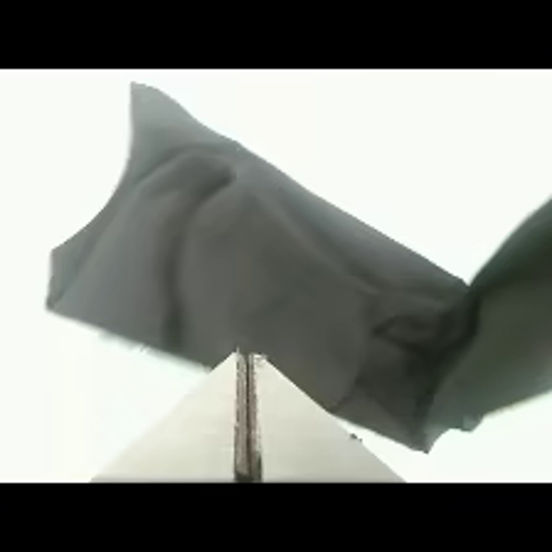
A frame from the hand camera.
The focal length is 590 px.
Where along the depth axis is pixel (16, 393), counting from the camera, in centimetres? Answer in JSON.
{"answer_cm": 36.2}

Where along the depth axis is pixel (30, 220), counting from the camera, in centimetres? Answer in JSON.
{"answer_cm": 36.7}

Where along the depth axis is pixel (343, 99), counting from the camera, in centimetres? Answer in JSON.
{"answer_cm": 49.1}

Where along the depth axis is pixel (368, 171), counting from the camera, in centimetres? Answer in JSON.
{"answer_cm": 50.6}

